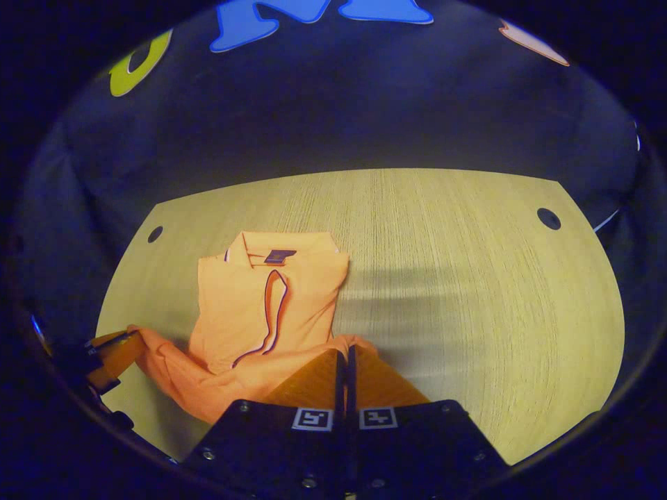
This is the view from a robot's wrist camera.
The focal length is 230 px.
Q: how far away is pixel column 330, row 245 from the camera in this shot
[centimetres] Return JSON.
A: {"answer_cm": 29.2}
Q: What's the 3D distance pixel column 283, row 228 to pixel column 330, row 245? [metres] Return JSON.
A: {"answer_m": 0.104}
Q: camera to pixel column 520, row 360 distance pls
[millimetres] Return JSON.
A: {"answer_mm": 146}
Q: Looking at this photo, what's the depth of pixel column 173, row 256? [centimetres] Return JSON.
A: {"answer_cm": 36.3}
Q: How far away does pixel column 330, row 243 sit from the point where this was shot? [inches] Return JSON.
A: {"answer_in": 11.6}
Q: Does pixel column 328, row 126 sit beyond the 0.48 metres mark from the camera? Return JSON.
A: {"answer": false}
